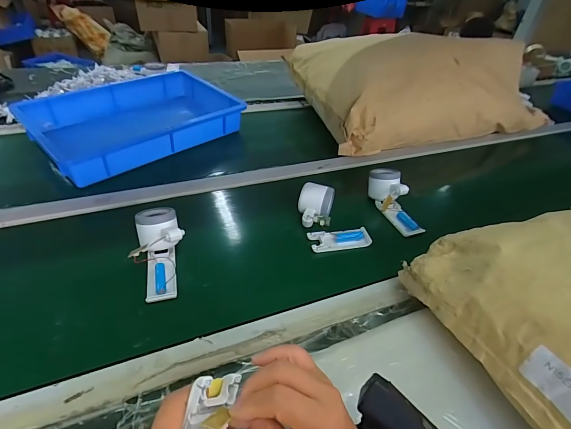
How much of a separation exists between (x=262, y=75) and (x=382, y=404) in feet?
3.819

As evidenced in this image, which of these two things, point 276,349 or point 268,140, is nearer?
point 276,349

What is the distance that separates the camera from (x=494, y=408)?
1.199 feet

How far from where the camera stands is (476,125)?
82.8 cm

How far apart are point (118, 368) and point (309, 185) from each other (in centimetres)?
39.1

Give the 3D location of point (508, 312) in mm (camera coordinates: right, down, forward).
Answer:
(232, 102, 344)

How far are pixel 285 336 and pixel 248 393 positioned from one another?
0.545ft

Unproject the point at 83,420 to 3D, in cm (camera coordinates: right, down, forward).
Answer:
(-20.5, 20.9, 33.6)

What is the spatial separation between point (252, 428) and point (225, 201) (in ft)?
1.507

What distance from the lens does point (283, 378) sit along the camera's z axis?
25.5 centimetres

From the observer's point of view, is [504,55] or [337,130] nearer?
[337,130]

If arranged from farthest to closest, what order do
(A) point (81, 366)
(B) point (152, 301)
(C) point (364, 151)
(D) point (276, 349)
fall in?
1. (C) point (364, 151)
2. (B) point (152, 301)
3. (A) point (81, 366)
4. (D) point (276, 349)

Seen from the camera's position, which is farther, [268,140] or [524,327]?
[268,140]

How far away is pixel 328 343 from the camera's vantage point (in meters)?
0.415

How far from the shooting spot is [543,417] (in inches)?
12.35

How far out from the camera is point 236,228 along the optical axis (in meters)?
0.634

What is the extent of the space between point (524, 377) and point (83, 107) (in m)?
0.948

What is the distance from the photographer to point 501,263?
0.374 metres

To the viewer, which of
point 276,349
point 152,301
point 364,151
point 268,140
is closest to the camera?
point 276,349

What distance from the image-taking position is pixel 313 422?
234 millimetres

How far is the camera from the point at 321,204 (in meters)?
0.578

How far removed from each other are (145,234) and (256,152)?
41.9 centimetres

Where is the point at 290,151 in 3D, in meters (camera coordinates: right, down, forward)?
(0.011, -0.156, 0.817)
